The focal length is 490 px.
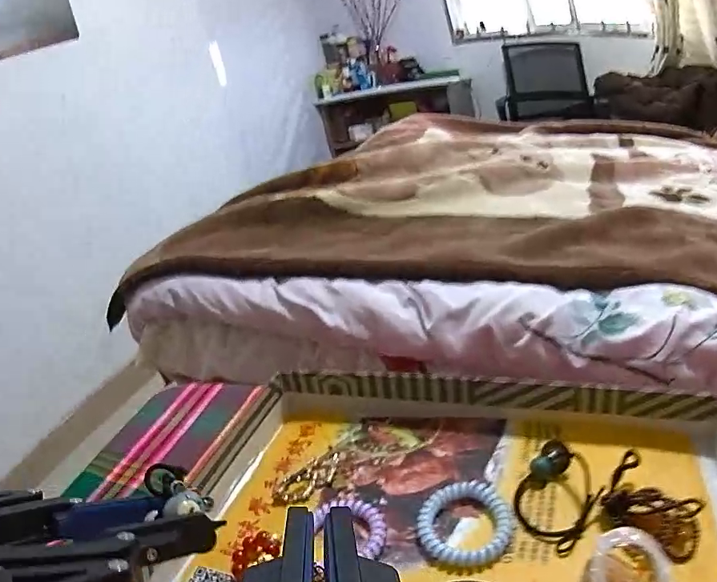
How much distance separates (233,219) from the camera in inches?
35.60

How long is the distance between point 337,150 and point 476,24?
1115mm

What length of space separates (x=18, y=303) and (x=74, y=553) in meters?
1.34

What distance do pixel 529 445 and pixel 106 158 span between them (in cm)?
156.2

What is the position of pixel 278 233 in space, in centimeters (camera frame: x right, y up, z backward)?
(-13.9, 10.5, -86.7)

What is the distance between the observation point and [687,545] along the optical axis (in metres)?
0.19

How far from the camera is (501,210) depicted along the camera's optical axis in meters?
0.87

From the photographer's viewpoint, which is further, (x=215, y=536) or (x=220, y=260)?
(x=220, y=260)

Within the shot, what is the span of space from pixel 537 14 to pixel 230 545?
2.90 meters

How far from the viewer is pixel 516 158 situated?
44.23 inches

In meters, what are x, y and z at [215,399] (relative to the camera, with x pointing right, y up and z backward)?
(-0.127, -0.094, -0.418)

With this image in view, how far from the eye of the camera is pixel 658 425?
0.27 m

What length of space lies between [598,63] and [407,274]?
229.5 centimetres

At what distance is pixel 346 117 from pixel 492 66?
866 millimetres

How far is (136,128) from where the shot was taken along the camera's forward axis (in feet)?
5.06

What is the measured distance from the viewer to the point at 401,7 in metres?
2.52

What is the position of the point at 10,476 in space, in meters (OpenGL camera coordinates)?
(-0.987, -0.478, -1.066)

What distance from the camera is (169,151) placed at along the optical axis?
66.02 inches

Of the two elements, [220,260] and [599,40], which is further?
[599,40]

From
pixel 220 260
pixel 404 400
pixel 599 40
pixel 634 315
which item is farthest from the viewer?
pixel 599 40

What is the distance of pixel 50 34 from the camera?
1189mm

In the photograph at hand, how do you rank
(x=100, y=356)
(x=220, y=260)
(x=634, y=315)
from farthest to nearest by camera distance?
(x=100, y=356) → (x=220, y=260) → (x=634, y=315)

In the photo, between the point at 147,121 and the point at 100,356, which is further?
the point at 147,121
